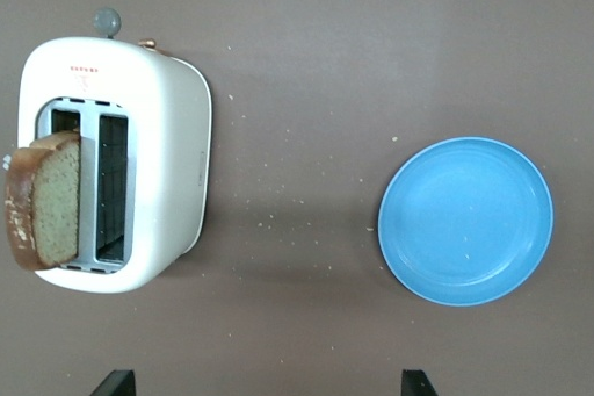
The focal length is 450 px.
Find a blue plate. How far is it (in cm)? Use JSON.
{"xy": [466, 220], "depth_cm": 53.0}
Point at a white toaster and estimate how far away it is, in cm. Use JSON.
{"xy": [156, 175], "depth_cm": 38.0}
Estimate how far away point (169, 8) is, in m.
0.505
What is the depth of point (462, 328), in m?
0.563
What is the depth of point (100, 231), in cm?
40.6
